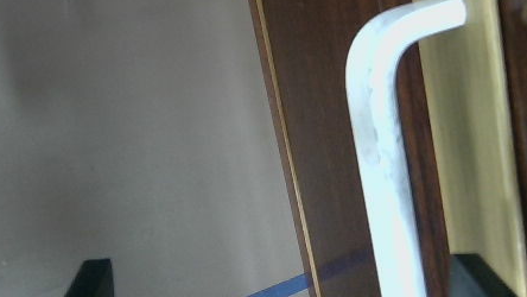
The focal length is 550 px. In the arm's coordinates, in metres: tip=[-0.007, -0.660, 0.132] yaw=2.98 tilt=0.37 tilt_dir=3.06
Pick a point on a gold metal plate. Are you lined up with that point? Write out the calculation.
Gold metal plate: at (463, 140)
Going straight down, the gripper lands at: (169, 164)
Error right in the picture ~ 0.049 m
Error up in the picture ~ 0.037 m
Picture right, in the arm's axes = (cos(yaw), sin(yaw)) = (cos(2.98), sin(2.98)) = (-0.987, 0.161)
Picture up, in the arm's axes = (-sin(yaw), cos(yaw)) = (-0.161, -0.987)
Move = error right * picture right + error up * picture up = 0.049 * (-0.987, 0.161) + 0.037 * (-0.161, -0.987) = (-0.054, -0.029) m
New position = tip + move = (-0.007, -0.660) + (-0.054, -0.029) = (-0.061, -0.689) m
Distance to move = sqrt((-0.054)**2 + (-0.029)**2) = 0.061 m
Lined up (within 0.02 m)? 0.061 >= 0.02, so no
